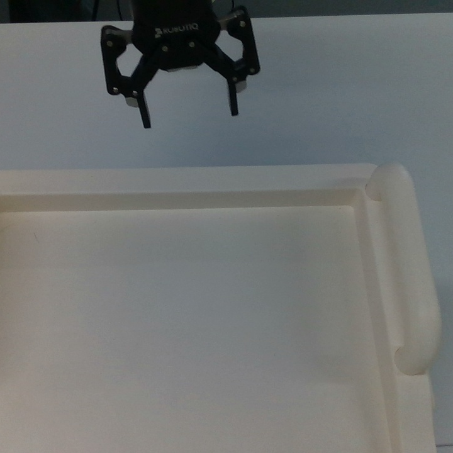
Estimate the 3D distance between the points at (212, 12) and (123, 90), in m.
0.12
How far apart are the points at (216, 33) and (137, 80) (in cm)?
8.9
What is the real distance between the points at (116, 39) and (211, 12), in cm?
9.3
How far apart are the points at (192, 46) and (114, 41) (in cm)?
7.2
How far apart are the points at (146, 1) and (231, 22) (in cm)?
8.8
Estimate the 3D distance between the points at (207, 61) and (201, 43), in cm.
1.8
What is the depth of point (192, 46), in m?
0.52
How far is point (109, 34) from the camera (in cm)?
52.0
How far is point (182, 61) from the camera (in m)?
0.54
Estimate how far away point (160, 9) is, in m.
0.48
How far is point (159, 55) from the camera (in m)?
0.53
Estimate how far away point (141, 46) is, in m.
0.53
